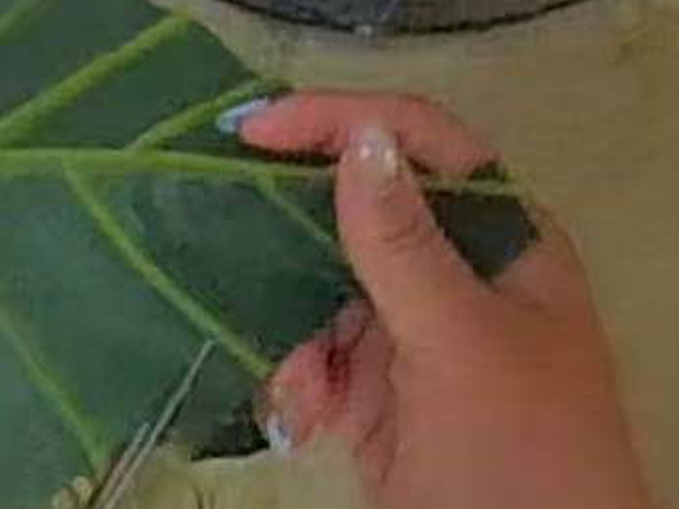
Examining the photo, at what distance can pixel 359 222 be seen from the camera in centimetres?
29.1

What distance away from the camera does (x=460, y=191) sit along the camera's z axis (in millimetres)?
302

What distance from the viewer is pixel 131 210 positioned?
11.65 inches

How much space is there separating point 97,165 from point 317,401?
0.239 feet

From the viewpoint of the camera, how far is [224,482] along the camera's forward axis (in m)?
0.380

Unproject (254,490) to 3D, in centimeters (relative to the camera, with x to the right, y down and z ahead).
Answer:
(-2.2, 6.1, 37.9)

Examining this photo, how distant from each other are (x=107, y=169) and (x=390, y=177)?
0.059 meters

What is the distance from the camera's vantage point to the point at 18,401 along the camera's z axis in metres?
0.294

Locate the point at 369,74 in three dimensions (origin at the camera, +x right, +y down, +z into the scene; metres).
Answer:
(0.010, -0.058, 0.459)

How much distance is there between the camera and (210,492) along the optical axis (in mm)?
377

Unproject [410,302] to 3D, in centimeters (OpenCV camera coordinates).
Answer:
(1.4, 0.9, 29.0)

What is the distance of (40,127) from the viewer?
0.298 metres

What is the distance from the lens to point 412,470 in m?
0.293

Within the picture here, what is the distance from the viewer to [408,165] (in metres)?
0.303
